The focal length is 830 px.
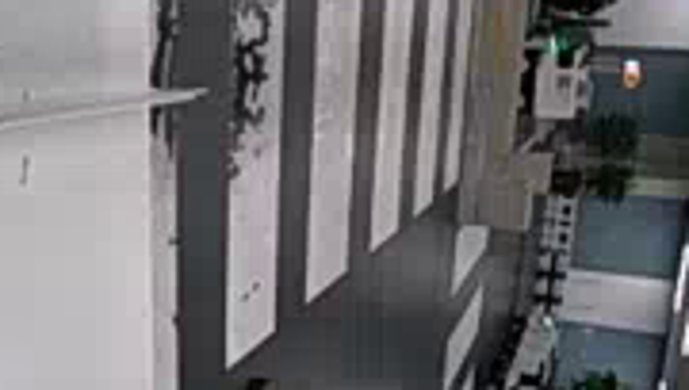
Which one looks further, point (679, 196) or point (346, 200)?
point (679, 196)

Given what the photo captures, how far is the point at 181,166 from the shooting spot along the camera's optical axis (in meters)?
2.228

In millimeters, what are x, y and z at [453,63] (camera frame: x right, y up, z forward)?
(721, 874, 5767)

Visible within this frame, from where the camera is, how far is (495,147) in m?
7.258

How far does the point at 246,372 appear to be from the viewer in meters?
2.803

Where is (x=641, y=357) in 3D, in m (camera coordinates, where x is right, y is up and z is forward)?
(5.009, -2.783, 14.161)

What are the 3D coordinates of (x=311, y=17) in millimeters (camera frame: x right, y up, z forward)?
(-123, 629, 3050)

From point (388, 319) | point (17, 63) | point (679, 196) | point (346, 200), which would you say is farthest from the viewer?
point (679, 196)

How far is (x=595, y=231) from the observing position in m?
14.377

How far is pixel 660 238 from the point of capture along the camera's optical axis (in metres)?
14.085

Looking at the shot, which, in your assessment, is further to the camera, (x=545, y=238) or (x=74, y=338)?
(x=545, y=238)

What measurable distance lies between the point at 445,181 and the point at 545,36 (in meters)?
3.796

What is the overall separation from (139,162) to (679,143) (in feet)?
47.426

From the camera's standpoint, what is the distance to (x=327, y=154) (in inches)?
132.83

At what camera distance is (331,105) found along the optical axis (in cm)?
337.3

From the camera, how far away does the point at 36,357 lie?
490 mm

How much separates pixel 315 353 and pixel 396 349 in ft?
5.292

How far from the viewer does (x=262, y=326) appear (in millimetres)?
2892

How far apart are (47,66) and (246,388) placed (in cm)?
246.1

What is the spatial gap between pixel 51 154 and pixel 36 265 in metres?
0.067

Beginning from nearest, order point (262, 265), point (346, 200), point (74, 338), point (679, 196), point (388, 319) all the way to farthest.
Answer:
point (74, 338) < point (262, 265) < point (346, 200) < point (388, 319) < point (679, 196)

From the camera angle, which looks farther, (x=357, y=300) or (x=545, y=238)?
(x=545, y=238)

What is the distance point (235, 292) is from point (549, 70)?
7.027 m
